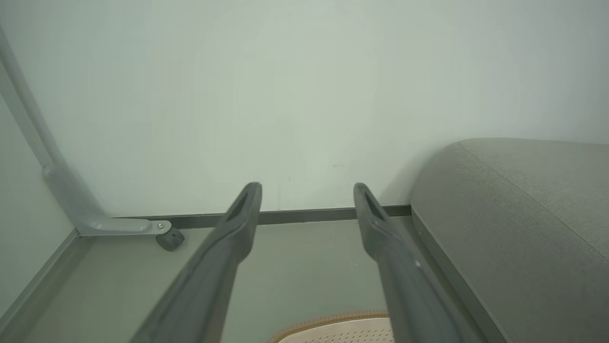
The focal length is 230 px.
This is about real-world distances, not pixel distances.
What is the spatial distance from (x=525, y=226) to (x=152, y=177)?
2.536ft

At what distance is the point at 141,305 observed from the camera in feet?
1.57

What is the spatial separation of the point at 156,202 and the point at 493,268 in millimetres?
774

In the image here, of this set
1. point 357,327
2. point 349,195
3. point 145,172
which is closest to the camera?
point 357,327

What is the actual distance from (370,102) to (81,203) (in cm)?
70.9

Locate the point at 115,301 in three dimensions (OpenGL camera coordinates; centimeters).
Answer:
(-40.5, -25.4, -47.7)

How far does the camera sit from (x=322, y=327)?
0.36m

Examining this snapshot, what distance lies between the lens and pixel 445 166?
0.56m

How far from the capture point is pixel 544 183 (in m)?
0.40

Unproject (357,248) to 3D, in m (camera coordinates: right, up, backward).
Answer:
(0.152, -0.190, -0.667)

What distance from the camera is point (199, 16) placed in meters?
0.39

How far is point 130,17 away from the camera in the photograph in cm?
37.0

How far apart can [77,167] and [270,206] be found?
461mm

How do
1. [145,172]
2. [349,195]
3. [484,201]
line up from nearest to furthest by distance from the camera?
[484,201] < [145,172] < [349,195]

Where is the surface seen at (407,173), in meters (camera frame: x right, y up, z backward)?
(0.304, 0.028, -0.680)

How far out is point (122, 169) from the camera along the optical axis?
0.53 m

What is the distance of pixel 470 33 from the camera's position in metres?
0.47

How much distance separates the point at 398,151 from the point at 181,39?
554 millimetres

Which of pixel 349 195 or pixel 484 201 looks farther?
pixel 349 195

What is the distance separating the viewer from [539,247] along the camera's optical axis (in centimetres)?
36.1

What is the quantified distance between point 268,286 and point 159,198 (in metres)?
0.36

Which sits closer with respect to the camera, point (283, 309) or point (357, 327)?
point (357, 327)
